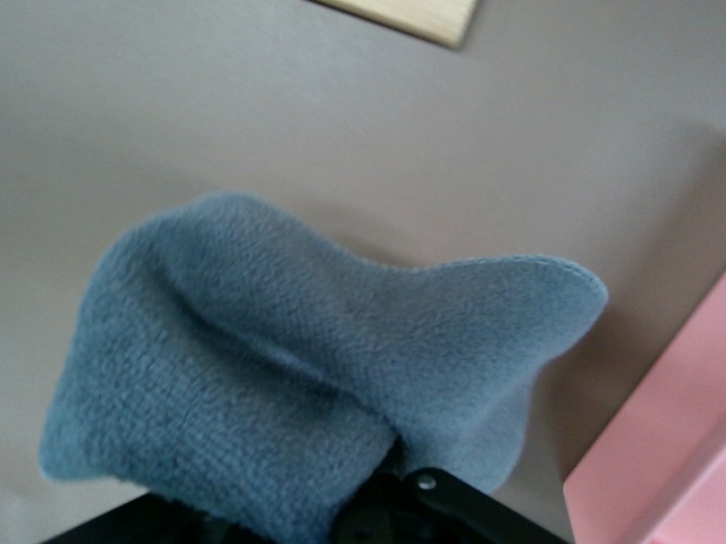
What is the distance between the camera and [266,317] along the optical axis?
0.108 m

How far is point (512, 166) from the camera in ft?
0.996

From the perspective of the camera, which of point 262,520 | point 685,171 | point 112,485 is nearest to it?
point 262,520

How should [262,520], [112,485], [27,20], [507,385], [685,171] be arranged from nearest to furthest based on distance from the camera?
[262,520] → [507,385] → [685,171] → [27,20] → [112,485]

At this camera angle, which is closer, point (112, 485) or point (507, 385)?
point (507, 385)

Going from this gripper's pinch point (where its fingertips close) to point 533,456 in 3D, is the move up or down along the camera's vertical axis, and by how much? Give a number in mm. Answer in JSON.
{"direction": "down", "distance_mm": 91}

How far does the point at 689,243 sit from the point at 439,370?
287 mm

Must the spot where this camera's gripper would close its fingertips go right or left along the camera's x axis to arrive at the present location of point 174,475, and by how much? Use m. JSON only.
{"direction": "left", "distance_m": 0.029}

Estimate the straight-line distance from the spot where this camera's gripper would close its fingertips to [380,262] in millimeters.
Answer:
186

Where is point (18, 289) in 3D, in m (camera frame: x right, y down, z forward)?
(-0.307, 0.014, 0.385)

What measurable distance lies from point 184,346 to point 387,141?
24.4 centimetres

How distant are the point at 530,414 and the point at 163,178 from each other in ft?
1.130

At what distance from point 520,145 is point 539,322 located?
0.221 meters

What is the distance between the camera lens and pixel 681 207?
0.972 ft

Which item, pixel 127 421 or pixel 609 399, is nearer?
pixel 127 421

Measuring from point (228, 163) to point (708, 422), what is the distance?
1.161 ft

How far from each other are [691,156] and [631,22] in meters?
0.095

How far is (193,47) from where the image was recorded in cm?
31.1

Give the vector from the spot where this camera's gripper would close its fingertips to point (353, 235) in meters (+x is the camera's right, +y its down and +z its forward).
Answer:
(0.001, -0.089, 0.168)

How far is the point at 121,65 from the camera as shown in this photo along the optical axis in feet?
1.053

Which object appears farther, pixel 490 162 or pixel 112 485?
pixel 112 485

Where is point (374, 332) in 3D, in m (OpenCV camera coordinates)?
(0.002, 0.015, 0.111)

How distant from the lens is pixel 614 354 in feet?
1.081

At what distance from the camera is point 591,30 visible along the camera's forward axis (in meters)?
0.275

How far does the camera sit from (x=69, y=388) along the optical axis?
0.312 ft

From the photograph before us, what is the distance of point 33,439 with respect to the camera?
1.407 feet

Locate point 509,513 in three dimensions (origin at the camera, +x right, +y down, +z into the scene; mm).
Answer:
(32, 53, 96)
